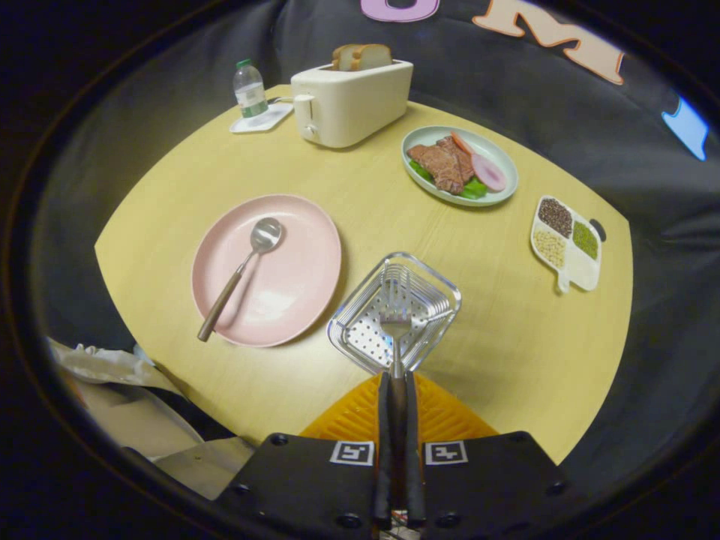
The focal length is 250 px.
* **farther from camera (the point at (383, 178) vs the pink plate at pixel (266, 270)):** The point at (383, 178).
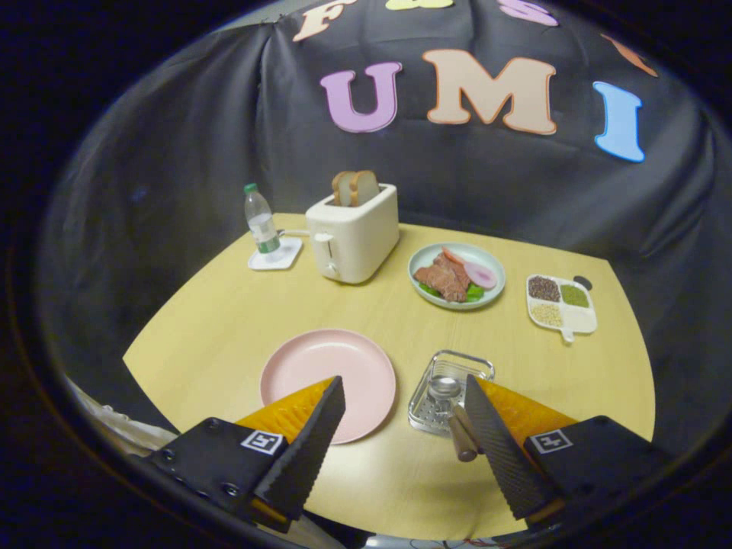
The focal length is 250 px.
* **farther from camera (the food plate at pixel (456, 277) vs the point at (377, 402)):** The food plate at pixel (456, 277).
